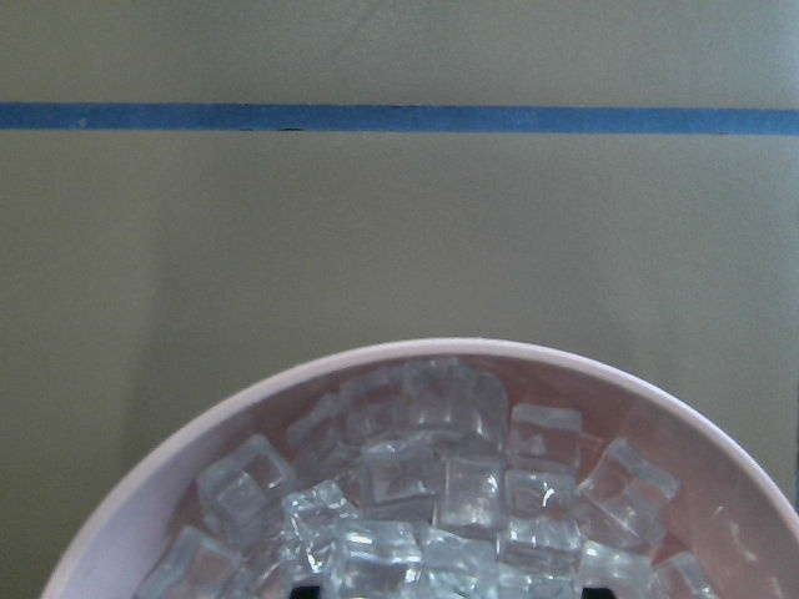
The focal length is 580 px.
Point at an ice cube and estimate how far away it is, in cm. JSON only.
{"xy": [544, 433], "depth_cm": 18.3}
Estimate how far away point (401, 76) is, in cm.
22.4
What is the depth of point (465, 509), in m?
0.175
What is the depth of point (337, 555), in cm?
16.8
